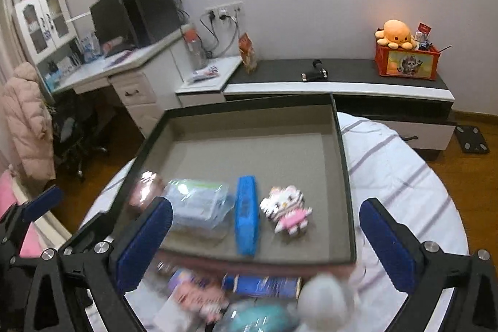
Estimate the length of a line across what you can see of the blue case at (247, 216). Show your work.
True span ≈ 2.8 cm
Opposite edges: (234, 216), (259, 216)
Apparent span = 259 - 234 = 25 px
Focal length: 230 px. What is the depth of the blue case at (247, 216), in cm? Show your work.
Distance from the camera = focal length * true span / apparent span = 230 * 2.8 / 25 = 25.8 cm
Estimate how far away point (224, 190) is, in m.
0.248
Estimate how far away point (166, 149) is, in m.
0.357
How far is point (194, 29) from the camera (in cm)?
127.7
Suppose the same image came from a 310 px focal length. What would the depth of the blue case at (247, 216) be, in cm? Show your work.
Distance from the camera = focal length * true span / apparent span = 310 * 2.8 / 25 = 34.7 cm
